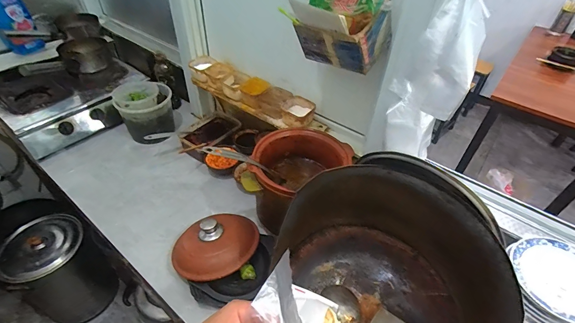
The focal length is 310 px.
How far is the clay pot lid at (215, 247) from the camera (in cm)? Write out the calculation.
Edge pixels: (173, 246), (258, 246)
Actual size ≈ 20.4 cm
Apparent size = 258 − 173 = 85 px
Depth = focal length × actual size / apparent size = 310 × 20.4 / 85 = 74.4 cm
